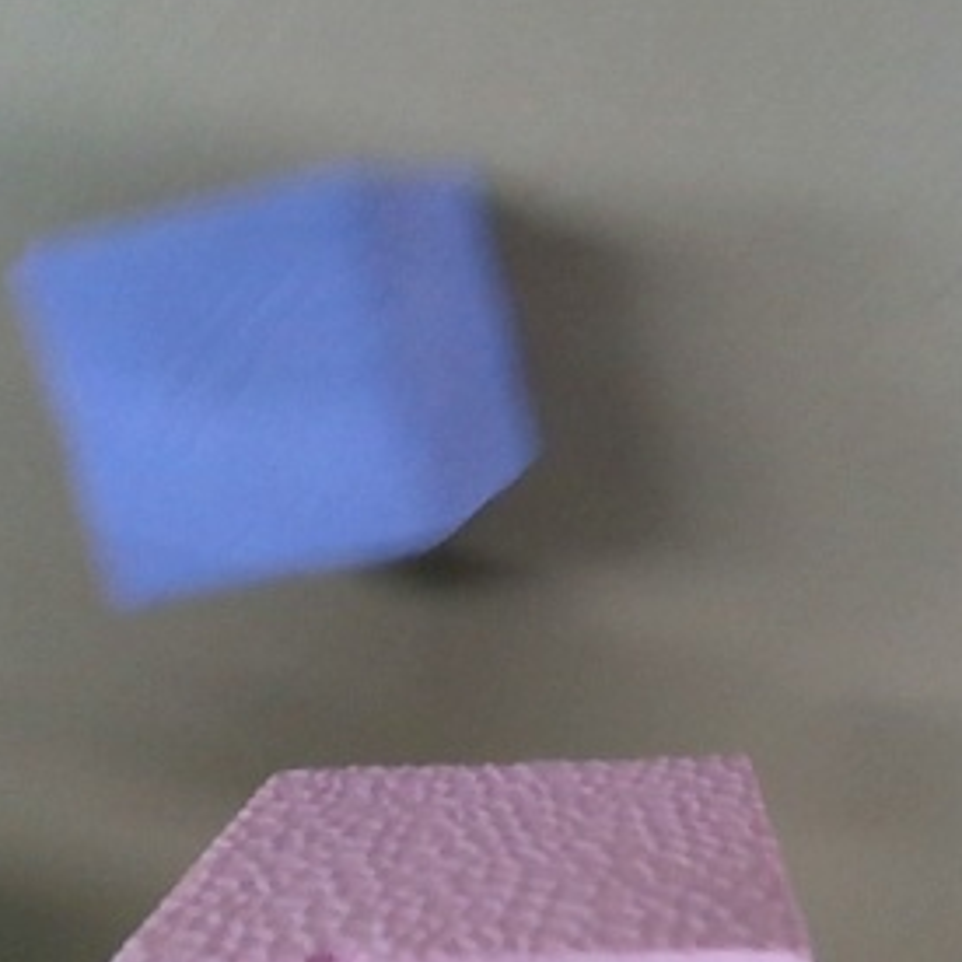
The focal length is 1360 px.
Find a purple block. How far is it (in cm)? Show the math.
Position in the image: (278, 362)
Endpoints: (237, 193), (331, 567)
Apparent span = √((331 - 237)² + (567 - 193)²) = 386 px
True span ≈ 5.2 cm
Depth = focal length × true span / apparent span = 1360 × 5.2 / 386 = 18.3 cm
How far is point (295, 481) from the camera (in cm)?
18.6
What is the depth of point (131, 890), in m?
0.30
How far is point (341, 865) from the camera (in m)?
0.14
